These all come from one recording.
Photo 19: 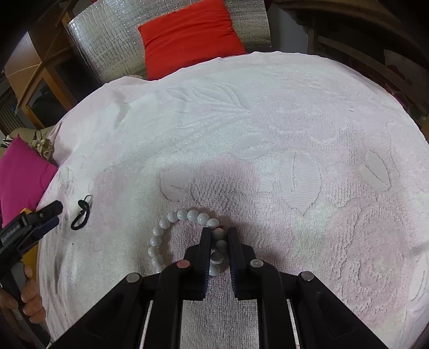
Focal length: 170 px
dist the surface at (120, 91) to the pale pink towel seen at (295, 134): 49.2 cm
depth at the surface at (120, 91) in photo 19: 37.2 cm
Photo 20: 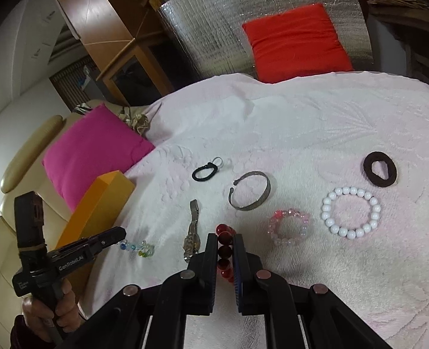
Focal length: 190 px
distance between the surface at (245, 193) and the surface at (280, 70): 60.0 cm
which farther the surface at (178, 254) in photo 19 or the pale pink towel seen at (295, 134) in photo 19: The pale pink towel seen at (295, 134) in photo 19
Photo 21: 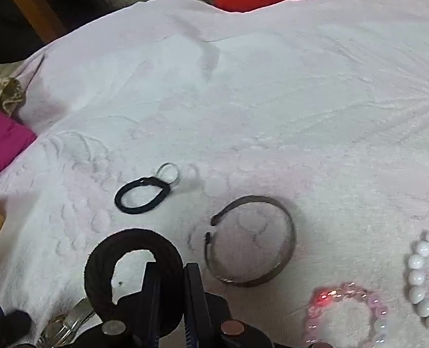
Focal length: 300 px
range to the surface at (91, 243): 22.7 cm
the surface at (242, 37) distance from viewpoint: 39.5 cm
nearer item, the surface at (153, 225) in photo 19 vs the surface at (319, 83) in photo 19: The surface at (153, 225) in photo 19
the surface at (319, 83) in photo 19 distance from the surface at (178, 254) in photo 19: 33.4 cm
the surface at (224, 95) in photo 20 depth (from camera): 53.2 cm
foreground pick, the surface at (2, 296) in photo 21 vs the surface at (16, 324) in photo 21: The surface at (16, 324) in photo 21
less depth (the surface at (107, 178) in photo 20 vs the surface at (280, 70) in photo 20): The surface at (107, 178) in photo 20
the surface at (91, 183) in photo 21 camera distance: 27.8 cm
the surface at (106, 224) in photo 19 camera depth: 16.1 cm
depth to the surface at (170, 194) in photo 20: 33.6 cm
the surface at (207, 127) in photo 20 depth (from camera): 49.2 cm
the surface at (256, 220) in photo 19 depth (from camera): 12.3 cm
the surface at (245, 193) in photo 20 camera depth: 24.6 cm
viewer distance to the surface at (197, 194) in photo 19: 14.6 cm
